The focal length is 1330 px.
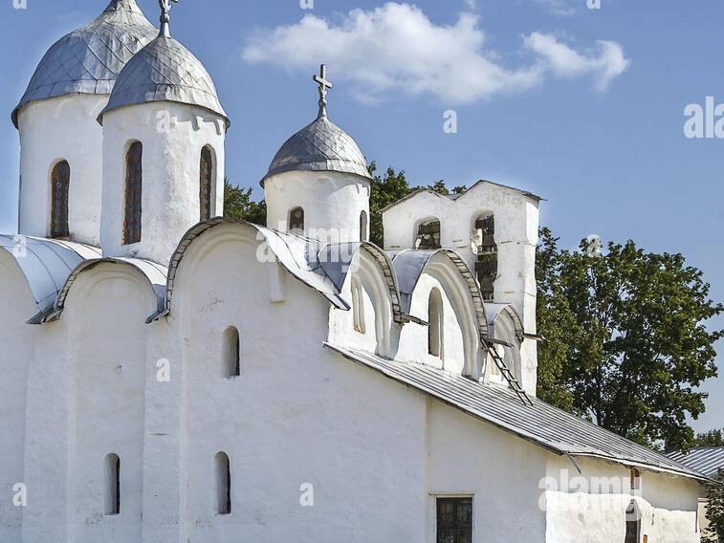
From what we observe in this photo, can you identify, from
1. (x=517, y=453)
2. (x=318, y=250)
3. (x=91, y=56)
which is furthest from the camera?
(x=91, y=56)

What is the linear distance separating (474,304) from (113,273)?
718 cm

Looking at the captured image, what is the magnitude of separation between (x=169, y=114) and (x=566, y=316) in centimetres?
1782

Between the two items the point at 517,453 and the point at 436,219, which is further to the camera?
the point at 436,219

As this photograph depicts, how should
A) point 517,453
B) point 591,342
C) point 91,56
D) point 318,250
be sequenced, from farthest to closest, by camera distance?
point 591,342
point 91,56
point 318,250
point 517,453

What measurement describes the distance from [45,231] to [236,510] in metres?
8.23

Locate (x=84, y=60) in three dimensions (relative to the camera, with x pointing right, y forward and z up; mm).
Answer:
(-5628, 26922, 4281)

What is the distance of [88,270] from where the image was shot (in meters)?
22.7

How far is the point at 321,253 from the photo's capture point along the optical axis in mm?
22451

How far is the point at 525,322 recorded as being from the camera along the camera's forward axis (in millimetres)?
27631

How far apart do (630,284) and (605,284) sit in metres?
0.72

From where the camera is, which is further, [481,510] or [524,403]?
[524,403]

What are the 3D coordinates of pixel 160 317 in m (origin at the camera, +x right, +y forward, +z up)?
(-3.32, 21.80, -0.76)

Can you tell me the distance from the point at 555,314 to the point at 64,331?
61.1ft

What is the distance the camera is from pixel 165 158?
23.9 metres

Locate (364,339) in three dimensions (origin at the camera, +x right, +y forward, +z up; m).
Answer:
(0.05, 22.21, -1.14)

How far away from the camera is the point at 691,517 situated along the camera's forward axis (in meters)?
26.0

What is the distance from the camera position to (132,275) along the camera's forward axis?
888 inches

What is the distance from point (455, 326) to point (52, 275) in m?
7.69

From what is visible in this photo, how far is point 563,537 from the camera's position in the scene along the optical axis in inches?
767

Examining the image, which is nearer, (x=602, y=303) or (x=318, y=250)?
(x=318, y=250)

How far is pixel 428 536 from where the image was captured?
766 inches

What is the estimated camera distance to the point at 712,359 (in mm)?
38940
